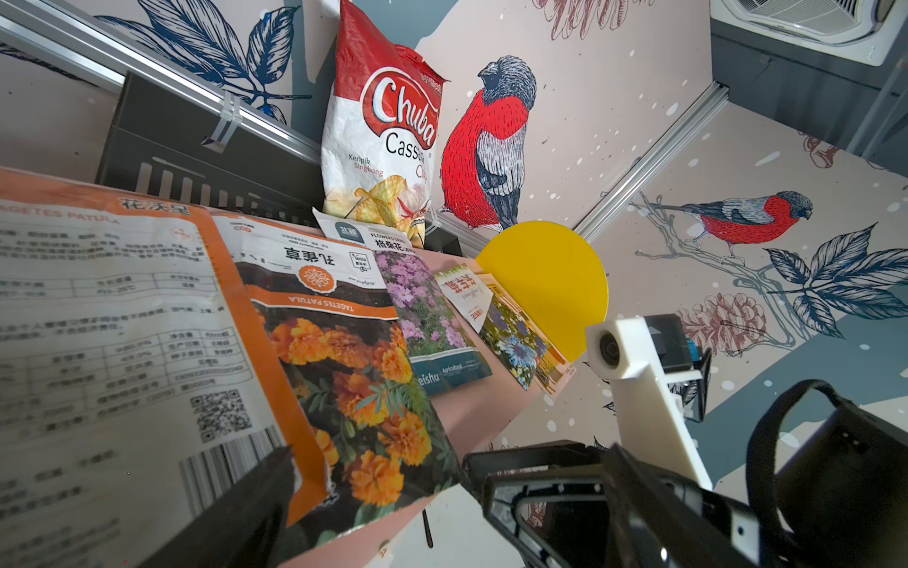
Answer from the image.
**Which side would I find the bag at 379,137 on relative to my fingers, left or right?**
Left, no doubt.

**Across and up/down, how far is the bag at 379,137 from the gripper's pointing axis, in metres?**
It's 0.066 metres to the left and 0.062 metres up.

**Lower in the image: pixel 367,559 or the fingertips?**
In the image, pixel 367,559 appears lower than the fingertips.

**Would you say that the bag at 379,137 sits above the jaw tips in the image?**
Yes.

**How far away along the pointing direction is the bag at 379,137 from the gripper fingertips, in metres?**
0.271 metres along the approach axis.

